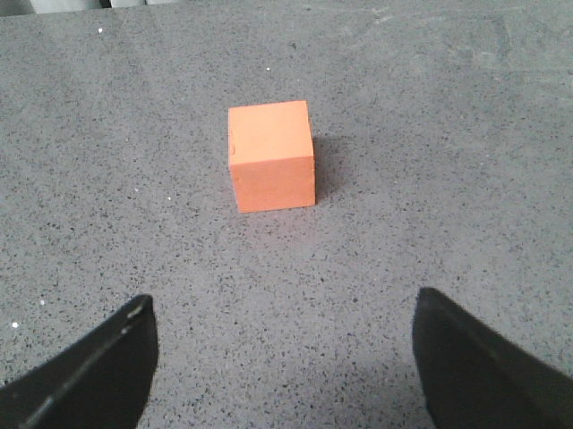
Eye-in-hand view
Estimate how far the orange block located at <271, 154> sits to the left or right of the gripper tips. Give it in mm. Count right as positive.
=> -13
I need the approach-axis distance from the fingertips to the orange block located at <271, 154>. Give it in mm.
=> 204
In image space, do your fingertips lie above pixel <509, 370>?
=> yes
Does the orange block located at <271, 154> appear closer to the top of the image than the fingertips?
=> yes
